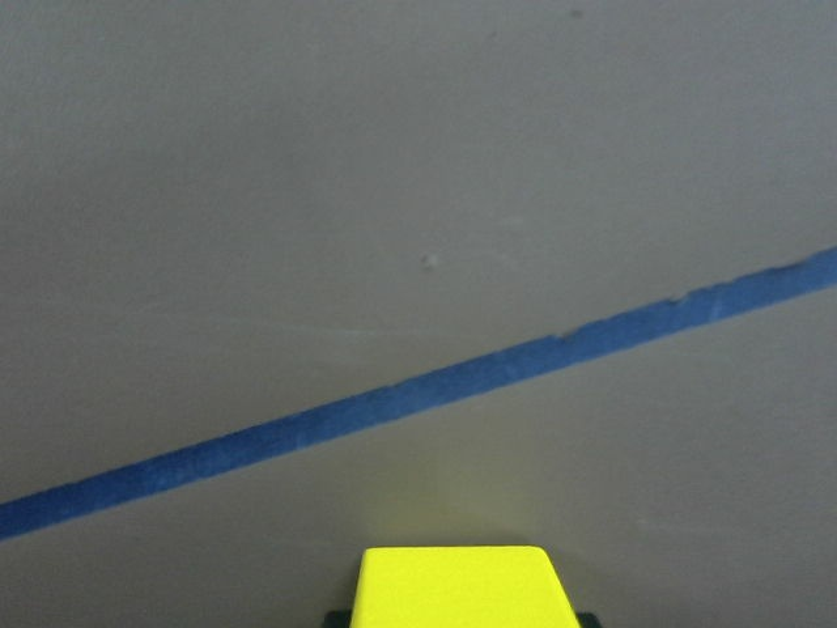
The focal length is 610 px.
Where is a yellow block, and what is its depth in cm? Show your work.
Position in the image: (411, 588)
Edges: (358, 586), (560, 586)
Size in pixels = 560 - 358 = 202 px
Real size ≈ 4.8 cm
Depth = focal length × real size / size in pixels = 610 × 4.8 / 202 = 14.5 cm
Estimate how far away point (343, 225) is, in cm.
15.9
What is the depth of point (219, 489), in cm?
16.6
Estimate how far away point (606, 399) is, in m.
0.166
